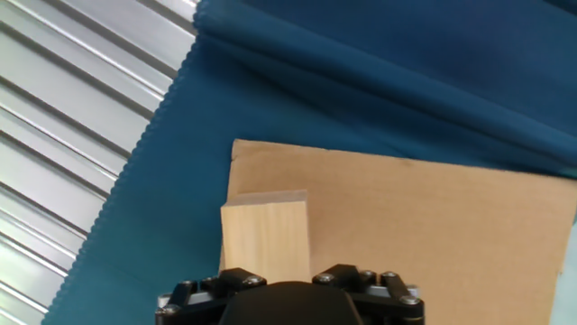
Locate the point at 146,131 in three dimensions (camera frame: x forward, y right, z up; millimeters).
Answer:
(342, -122, 31)

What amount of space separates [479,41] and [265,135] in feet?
0.621

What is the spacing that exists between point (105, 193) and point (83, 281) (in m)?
0.080

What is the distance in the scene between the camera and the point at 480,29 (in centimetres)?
32.9

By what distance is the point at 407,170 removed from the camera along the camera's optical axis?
33.6 centimetres

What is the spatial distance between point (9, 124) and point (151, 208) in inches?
5.45

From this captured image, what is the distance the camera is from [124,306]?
35.8cm

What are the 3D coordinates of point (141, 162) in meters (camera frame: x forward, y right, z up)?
(0.344, -0.127, 0.005)

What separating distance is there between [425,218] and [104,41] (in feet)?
0.993

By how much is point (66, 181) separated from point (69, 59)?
102 mm

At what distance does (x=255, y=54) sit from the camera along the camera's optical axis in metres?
0.316

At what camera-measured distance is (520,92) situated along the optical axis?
33.4cm

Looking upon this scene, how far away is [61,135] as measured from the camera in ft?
1.129

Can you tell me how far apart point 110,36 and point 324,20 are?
0.175 metres

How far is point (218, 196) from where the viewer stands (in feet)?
1.132

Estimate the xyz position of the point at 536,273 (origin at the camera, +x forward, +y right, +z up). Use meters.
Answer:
(0.343, 0.206, -0.089)

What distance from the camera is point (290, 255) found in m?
0.286

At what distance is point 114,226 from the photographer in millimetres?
350
